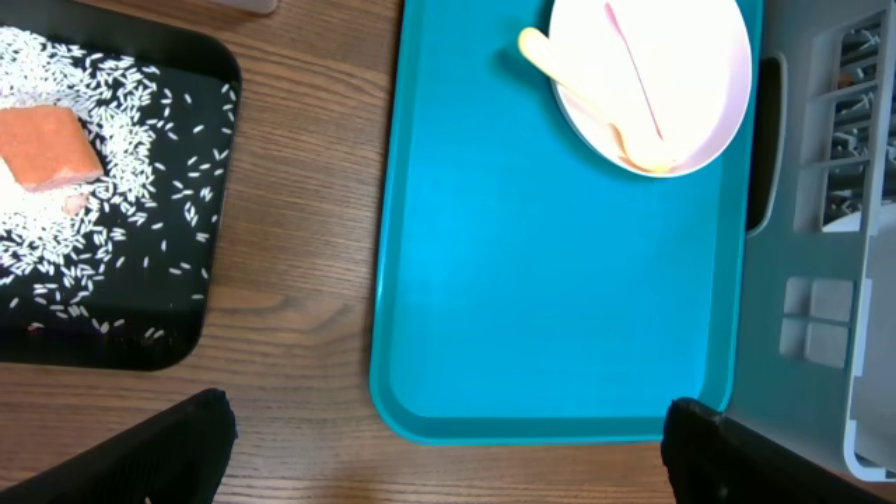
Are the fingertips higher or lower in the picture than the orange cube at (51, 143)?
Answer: lower
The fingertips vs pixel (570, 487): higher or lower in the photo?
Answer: higher
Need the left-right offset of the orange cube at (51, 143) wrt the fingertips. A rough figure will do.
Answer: 21 cm to the left
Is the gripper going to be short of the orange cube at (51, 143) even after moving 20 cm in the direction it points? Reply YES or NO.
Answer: NO
